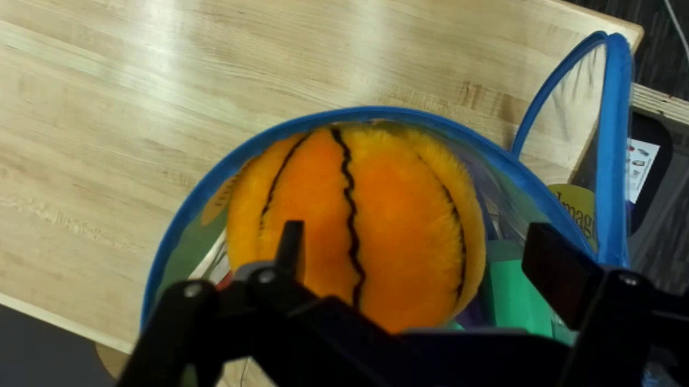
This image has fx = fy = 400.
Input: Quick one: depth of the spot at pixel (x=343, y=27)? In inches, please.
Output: 17.1
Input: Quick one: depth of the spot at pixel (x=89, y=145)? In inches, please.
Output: 19.8
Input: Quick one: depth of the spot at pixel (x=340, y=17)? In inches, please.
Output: 17.1
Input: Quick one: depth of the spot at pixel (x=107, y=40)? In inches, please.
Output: 18.5
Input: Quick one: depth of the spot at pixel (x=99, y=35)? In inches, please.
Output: 18.5
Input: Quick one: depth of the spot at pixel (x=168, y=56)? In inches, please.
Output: 18.3
